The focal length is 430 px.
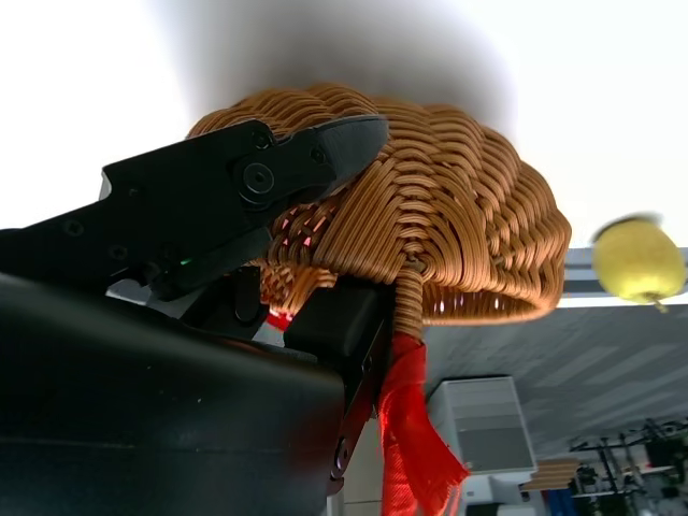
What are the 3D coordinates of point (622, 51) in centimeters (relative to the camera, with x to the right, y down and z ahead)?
(13.7, -10.4, 20.7)

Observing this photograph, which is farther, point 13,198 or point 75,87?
point 13,198

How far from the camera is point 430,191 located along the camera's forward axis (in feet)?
0.46

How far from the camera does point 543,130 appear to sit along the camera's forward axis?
0.25 m

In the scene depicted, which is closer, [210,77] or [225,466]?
[225,466]

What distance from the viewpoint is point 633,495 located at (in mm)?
3474

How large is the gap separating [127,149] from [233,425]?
0.22 m

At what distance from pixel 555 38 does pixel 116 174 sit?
20.7cm

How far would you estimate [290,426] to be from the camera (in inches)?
3.30

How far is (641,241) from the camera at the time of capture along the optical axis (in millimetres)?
325

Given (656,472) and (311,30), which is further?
(656,472)

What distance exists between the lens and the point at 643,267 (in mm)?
322

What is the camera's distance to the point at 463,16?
0.19 m

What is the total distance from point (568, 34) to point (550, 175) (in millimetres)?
103

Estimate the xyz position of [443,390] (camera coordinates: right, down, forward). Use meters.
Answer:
(0.532, 0.715, 2.330)

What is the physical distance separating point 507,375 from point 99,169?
241.9 centimetres

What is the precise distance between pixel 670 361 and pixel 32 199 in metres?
2.84

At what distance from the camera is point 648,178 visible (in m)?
0.29

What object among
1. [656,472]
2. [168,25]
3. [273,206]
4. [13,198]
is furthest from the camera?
[656,472]

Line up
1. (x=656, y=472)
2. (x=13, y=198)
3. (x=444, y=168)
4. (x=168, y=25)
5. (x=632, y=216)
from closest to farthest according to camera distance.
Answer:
(x=444, y=168) → (x=168, y=25) → (x=13, y=198) → (x=632, y=216) → (x=656, y=472)

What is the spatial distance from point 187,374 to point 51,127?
8.95 inches

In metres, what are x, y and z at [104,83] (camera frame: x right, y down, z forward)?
(-0.118, -0.087, 0.205)

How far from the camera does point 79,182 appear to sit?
0.861 feet
